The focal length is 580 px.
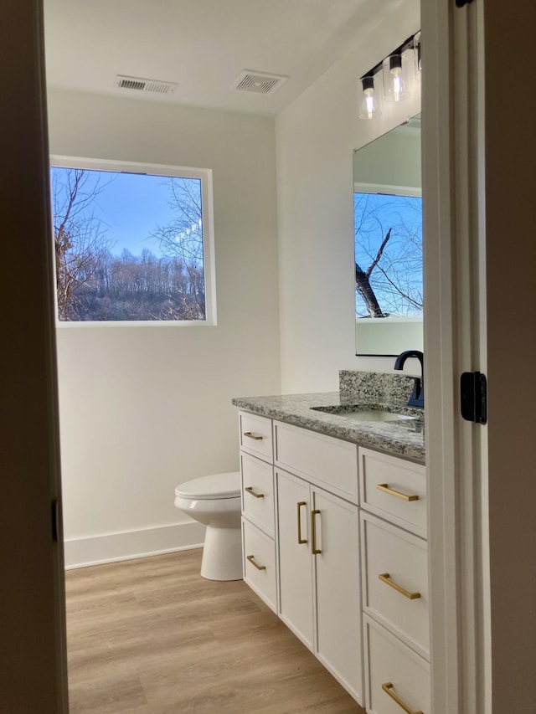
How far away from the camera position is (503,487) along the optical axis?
1.05 meters

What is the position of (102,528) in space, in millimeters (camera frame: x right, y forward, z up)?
(-912, 3215, -947)

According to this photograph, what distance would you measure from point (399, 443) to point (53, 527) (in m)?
0.93

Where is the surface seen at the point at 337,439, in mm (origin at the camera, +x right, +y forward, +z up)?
(219, 1848, -263)

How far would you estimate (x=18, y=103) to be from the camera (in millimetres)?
748

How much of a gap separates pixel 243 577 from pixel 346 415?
1.07 metres

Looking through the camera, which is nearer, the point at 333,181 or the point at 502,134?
the point at 502,134

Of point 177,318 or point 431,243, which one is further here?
point 177,318

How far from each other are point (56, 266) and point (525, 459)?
278cm

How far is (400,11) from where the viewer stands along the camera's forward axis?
7.64 ft

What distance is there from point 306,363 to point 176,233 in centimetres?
109

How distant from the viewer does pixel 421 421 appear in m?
2.07

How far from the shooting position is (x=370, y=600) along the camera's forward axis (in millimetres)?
1685

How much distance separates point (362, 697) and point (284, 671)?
0.43m

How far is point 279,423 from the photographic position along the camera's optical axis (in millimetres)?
2289

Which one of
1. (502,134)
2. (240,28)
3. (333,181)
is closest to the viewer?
(502,134)

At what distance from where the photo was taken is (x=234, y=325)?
138 inches

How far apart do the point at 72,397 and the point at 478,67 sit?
8.70ft

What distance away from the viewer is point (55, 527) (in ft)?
2.67

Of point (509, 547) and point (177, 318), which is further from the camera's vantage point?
point (177, 318)

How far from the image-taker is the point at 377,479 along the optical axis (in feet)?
5.40

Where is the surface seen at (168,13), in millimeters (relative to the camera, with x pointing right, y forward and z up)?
(-400, 2348, 1383)

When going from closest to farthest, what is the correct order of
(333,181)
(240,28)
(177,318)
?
(240,28) → (333,181) → (177,318)
